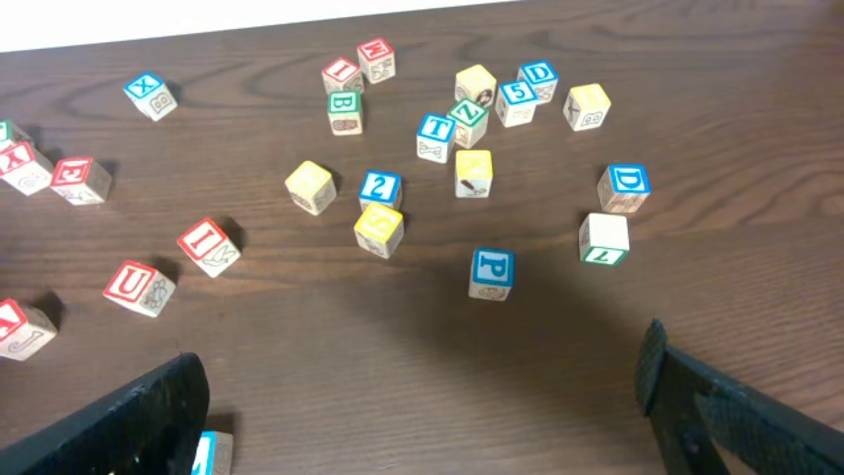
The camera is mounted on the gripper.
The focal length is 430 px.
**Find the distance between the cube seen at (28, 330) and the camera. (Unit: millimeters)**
307

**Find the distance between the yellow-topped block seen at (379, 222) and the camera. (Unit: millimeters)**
341

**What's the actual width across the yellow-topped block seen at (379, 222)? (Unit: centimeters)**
3.0

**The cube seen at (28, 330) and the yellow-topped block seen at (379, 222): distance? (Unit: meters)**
0.266

